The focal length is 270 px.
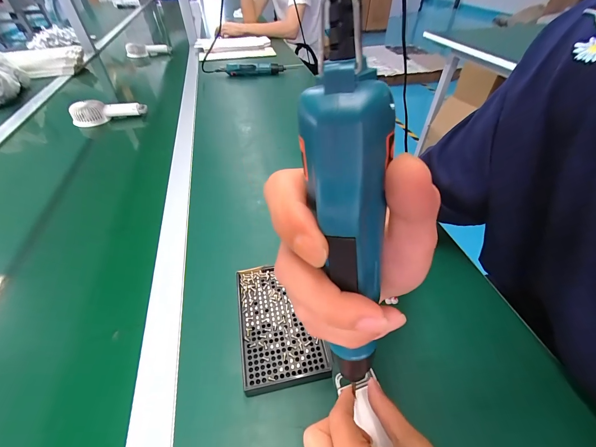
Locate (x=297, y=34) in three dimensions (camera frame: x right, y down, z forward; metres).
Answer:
(-0.001, -0.943, 1.338)

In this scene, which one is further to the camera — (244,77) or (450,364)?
(244,77)

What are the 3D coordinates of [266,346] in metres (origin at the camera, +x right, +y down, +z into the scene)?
(-0.034, 0.133, 0.290)

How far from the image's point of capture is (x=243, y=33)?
1.13 m

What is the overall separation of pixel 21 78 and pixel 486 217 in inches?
48.67

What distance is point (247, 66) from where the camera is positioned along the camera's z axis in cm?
85.9

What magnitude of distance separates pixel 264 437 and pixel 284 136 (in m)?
0.54

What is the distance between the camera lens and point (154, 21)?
203.6 cm

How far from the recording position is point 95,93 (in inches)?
40.29

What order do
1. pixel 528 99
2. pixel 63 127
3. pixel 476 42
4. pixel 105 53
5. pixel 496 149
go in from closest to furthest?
pixel 528 99, pixel 496 149, pixel 476 42, pixel 63 127, pixel 105 53

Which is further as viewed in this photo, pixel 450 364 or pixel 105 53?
pixel 105 53

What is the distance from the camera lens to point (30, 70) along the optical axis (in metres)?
0.82

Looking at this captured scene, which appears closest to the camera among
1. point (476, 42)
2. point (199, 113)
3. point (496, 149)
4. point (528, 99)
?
point (528, 99)

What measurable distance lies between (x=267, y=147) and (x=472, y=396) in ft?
1.72

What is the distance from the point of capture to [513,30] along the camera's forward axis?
47.9cm

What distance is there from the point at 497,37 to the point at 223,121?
2.014 ft

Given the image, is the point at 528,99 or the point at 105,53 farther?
the point at 105,53

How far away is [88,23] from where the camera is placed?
6.407 feet

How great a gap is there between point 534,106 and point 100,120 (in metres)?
0.83

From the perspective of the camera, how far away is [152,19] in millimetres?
1966

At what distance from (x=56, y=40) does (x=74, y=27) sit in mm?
177

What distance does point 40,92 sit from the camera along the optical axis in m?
0.83

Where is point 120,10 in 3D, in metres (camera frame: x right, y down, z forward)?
(-1.121, -1.341, 1.693)
